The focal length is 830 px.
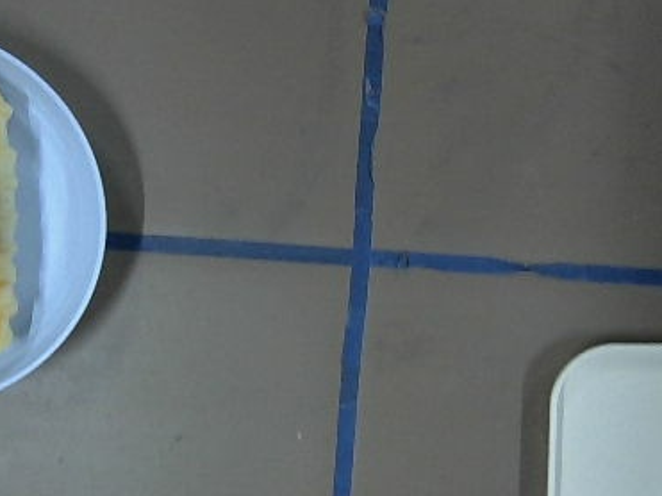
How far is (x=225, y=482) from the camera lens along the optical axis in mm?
461

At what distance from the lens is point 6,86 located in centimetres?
43.9

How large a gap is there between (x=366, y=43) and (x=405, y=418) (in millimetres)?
207

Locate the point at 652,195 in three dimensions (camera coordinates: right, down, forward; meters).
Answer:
(0.176, -0.029, 0.457)

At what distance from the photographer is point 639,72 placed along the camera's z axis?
0.453 metres

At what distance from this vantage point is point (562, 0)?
450mm

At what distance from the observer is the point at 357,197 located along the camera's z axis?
454 mm

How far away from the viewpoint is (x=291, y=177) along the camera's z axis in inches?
17.84

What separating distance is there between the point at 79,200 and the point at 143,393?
111mm

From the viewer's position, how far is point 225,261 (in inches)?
17.92

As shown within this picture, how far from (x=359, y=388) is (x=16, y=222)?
0.674 ft

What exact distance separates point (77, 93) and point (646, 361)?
1.130 ft

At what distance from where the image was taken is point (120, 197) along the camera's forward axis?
454mm

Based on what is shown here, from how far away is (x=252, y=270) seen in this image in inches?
17.93

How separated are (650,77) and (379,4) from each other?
15.2 cm

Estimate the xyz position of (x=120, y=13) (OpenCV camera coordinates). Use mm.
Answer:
(-113, -126, 448)

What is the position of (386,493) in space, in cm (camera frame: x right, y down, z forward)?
(3.1, 13.8, 46.3)

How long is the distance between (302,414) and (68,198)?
174 millimetres
